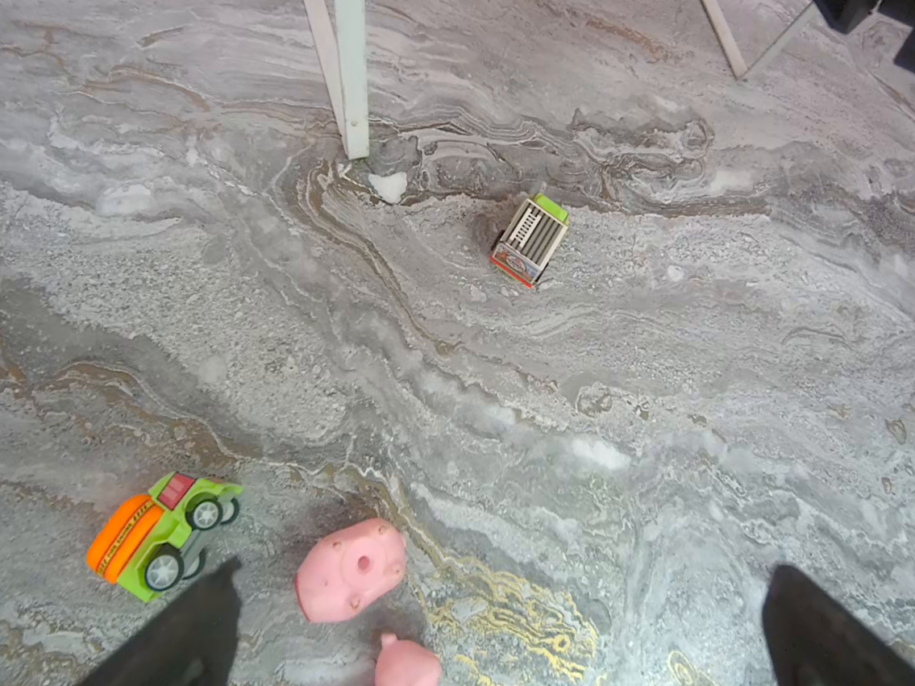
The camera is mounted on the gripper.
Operator: Gripper-to-white shelf leg alignment offset, please. (Unit: m)
Robot: 0.060 m left, 0.079 m up
Operator: distance from camera to the pig? (Unit: m)
Robot: 0.223 m
Operator: Quick one: lateral offset from the jaws to the pig? (Unit: m)
Robot: 0.062 m left
Operator: Sideways, where's the brown-green truck at (529, 238) compared to the fingertips? (Unit: m)
Robot: 0.014 m right
Operator: The orange-green truck at (159, 538): left or right of the hand?
Robot: left
Operator: remaining fingertip advance to the brown-green truck at (529, 238)? (Unit: m)
Robot: 0.195 m
Operator: The white shelf leg: how far in front of the fingers, along the direction the hand points? (Unit: m)
Robot: 0.175 m
